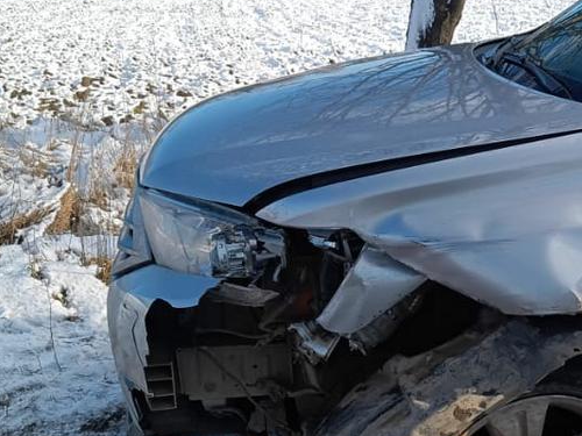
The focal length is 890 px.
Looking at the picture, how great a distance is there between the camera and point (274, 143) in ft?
8.88

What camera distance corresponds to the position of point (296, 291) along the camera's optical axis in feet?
7.97

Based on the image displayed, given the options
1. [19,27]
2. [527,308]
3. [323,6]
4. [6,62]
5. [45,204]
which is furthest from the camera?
[323,6]

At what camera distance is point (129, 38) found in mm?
20217

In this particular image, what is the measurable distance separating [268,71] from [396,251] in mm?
12600

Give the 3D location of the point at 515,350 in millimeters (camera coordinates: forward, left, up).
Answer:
(2107, -544, -325)

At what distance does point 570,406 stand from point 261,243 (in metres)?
0.93

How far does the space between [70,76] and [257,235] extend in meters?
12.5

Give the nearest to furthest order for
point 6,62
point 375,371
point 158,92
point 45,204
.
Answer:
point 375,371 → point 45,204 → point 158,92 → point 6,62

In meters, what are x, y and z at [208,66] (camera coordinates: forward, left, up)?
(15.20, 1.30, 2.49)

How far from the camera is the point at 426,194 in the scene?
6.96 feet

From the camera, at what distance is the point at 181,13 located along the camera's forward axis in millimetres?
26685

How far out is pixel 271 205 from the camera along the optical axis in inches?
92.8

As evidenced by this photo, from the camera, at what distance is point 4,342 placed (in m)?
4.35

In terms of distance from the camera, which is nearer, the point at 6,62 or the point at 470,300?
the point at 470,300

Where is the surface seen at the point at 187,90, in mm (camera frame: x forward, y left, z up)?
(12494, 1342, 1722)

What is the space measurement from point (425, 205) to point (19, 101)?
1060 centimetres

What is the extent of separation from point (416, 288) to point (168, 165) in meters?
1.09

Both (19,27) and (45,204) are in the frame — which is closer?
(45,204)

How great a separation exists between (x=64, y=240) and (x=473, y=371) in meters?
3.79

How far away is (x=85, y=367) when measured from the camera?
409cm

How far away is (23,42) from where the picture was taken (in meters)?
19.8

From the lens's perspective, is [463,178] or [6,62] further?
[6,62]
